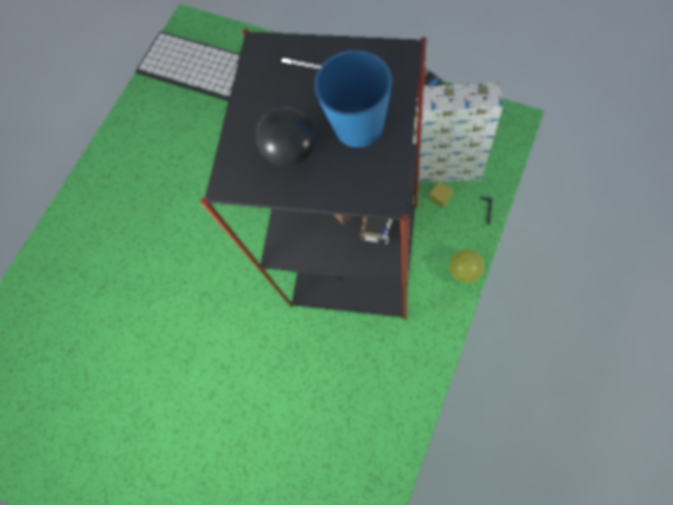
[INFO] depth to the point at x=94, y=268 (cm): 122.7
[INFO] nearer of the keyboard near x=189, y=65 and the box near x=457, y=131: box
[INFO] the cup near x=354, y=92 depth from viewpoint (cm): 63.6
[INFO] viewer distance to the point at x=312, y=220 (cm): 90.8
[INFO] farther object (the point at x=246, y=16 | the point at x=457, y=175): point at x=246, y=16
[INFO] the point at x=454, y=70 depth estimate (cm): 210.3
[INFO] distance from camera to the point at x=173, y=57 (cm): 136.8
